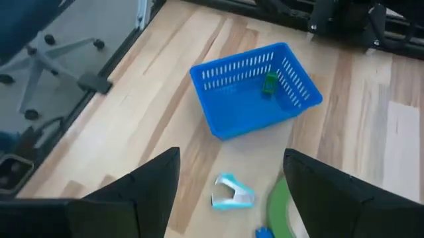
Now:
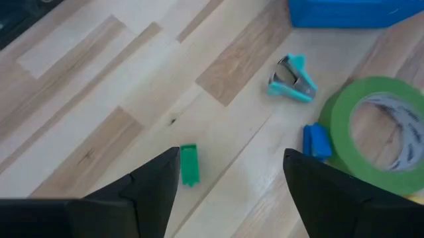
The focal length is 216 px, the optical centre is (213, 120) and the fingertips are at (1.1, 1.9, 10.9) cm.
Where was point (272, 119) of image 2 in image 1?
[227, 234]
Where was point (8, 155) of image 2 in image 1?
out of view
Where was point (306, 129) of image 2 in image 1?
[256, 233]
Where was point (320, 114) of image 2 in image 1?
[266, 212]
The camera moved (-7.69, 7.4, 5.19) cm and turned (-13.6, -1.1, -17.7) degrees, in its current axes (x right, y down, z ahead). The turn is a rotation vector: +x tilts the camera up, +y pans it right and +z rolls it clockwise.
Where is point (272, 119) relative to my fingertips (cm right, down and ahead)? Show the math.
Same point in image 1: (227, 234)
Lens distortion: small
Corrected for the turn = (227, 234) rotated by (13.6, 1.1, 17.7) degrees = (205, 175)
Disparity in x = 205 - 272 = -67 px
Pixels from centre = 205 - 213 = -8 px
Depth = (focal length × move right - pixels from centre × move ahead) / disparity = (216 × (-7.69) - (-8) × 5.19) / (-67) = (-1661.04 - (-41.52)) / (-67) = -1619.52 / (-67) = 24.2 cm
Right of the camera = (x - centre x) × depth / focal length = (272 - 213) × 24.2 / 216 = 6.6 cm
Down from the camera = (y - centre y) × depth / focal length = (119 - 120) × 24.2 / 216 = -0.1 cm
Offset = (right, down, depth) - fingertips = (6.6, -0.1, 24.2) - (1.1, 1.9, 10.9) = (5.5, -2.0, 13.3) cm
Between the fingers? no
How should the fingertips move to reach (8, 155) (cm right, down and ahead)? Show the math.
Same point in image 1: out of view, so can't triangulate
Depth ≈ 21.4 cm
Right of the camera ≈ -20.5 cm
Down from the camera ≈ 3.4 cm
Offset = (right, down, depth) - fingertips = (-20.5, 3.4, 21.4) - (1.1, 1.9, 10.9) = (-21.6, 1.5, 10.5) cm
Between the fingers? no
